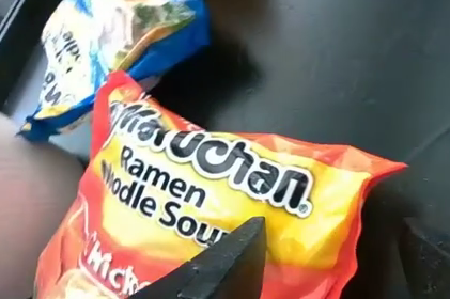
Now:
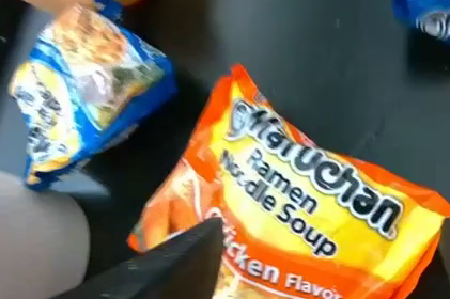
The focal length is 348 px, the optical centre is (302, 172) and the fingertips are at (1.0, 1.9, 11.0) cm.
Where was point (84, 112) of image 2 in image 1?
[99, 58]
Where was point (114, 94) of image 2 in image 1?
[133, 38]
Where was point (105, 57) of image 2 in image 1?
out of view
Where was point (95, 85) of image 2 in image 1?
[114, 26]
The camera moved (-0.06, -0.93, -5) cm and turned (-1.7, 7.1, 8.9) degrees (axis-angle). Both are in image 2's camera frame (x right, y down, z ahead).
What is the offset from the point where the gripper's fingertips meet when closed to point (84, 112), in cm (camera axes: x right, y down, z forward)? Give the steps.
Match in image 1: (99, 58)
Lens distortion: small
Without the rotation = (99, 58) rotated by (1.7, -7.1, -8.9) degrees = (16, 75)
Disparity in x = 16 - 84 = -68 px
Pixels from centre = 16 - 302 = -286 px
Depth = (focal length * move right - pixels from centre * move ahead) / disparity = (348 * (-0.06) - (-286) * (-5)) / (-68) = (-20.88 - 1430) / (-68) = -1450.88 / (-68) = 21.3 cm
Right of the camera ~ -13.5 cm
Down from the camera ~ -3.7 cm
Offset = (right, down, depth) - fingertips = (-13.5, -3.7, 21.3) - (1.0, 1.9, 11.0) = (-14.5, -5.6, 10.3) cm
Between the fingers? no
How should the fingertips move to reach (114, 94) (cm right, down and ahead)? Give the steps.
Match in image 1: (133, 38)
Lens distortion: small
Without the rotation = (133, 38) rotated by (1.7, -7.1, -8.9) degrees = (52, 49)
Disparity in x = 52 - 114 = -62 px
Pixels from centre = 52 - 302 = -250 px
Depth = (focal length * move right - pixels from centre * move ahead) / disparity = (348 * (-0.06) - (-250) * (-5)) / (-62) = (-20.88 - 1250) / (-62) = -1270.88 / (-62) = 20.5 cm
Right of the camera = (x - centre x) * depth / focal length = (114 - 302) * 20.5 / 348 = -11.1 cm
Down from the camera = (y - centre y) * depth / focal length = (94 - 172) * 20.5 / 348 = -4.6 cm
Offset = (right, down, depth) - fingertips = (-11.1, -4.6, 20.5) - (1.0, 1.9, 11.0) = (-12.1, -6.5, 9.5) cm
Between the fingers? no
